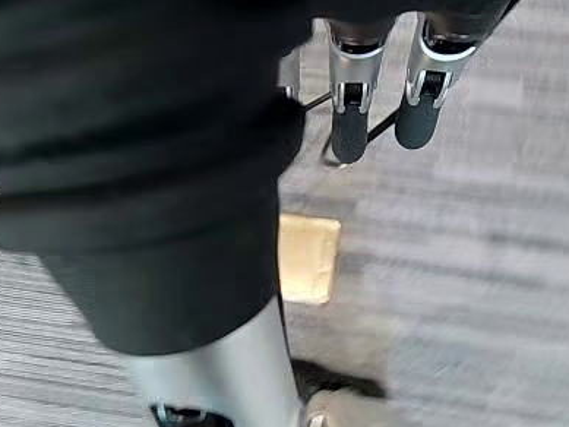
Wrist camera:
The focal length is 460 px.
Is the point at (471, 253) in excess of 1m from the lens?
No.
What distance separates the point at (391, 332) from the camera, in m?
0.587m.
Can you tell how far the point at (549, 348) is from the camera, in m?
0.575m.
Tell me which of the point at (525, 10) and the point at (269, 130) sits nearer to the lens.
The point at (269, 130).
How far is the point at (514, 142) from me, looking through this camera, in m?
0.596m.
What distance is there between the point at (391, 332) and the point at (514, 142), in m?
0.293m.
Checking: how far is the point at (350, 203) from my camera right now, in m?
0.604m.
